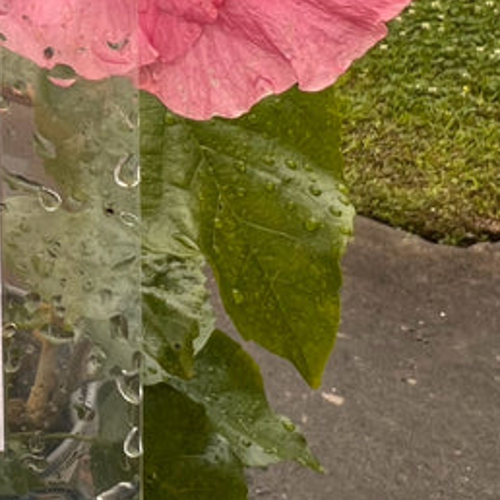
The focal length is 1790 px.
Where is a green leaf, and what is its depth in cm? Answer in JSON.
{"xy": [258, 216], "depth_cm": 42.5}
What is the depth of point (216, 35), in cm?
39.2
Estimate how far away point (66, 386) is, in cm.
38.4
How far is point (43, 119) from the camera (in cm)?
37.7
